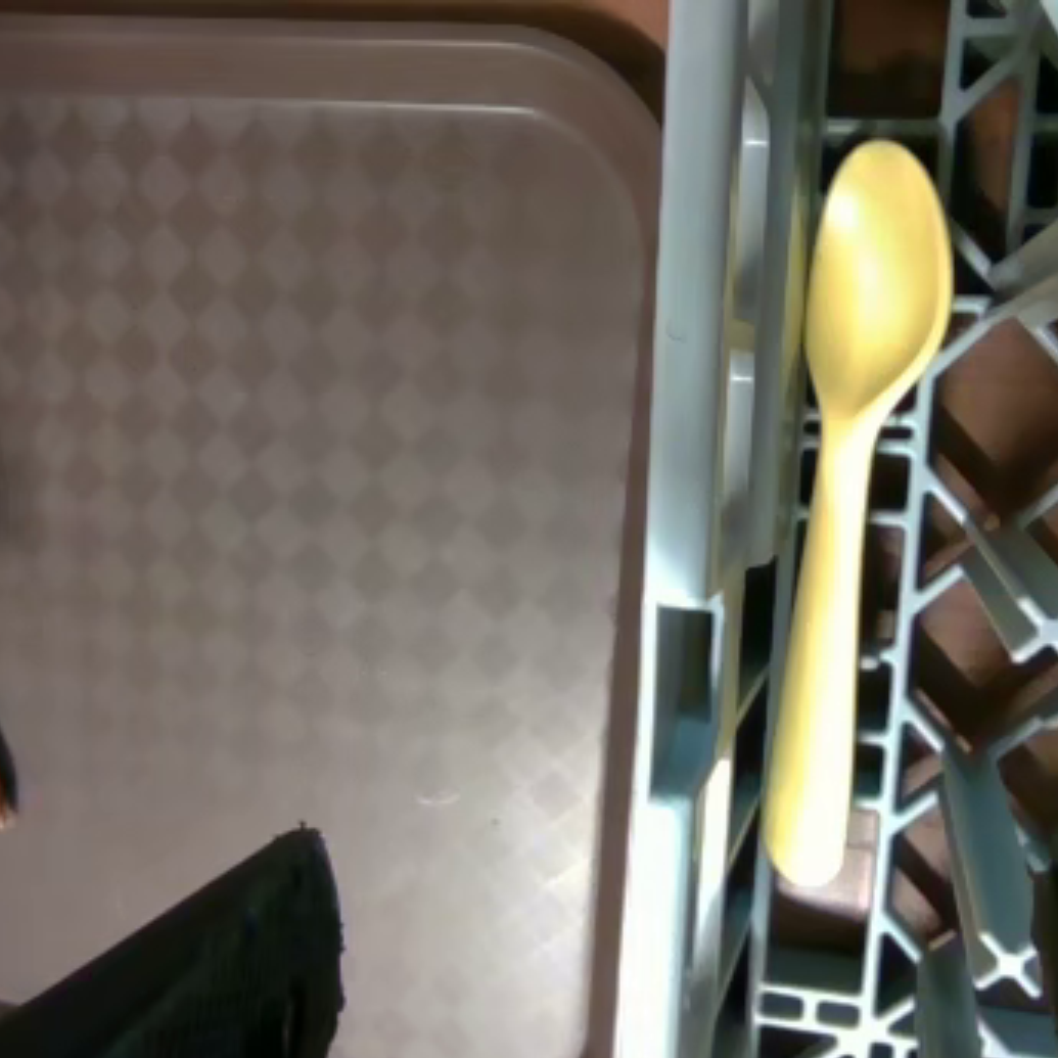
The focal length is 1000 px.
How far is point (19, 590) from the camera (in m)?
0.286
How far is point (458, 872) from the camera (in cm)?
27.3
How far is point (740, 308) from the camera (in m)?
0.165
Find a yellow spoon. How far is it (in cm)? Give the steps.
Pixel: (881, 265)
Endpoints: (805, 885), (898, 146)
Span in the image = sqrt((898 - 805)^2 + (885 - 146)^2) = 745 px
Real span ≈ 15.9 cm
Distance = focal length * real span / span in the image = 1000 * 15.9 / 745 = 21.3 cm
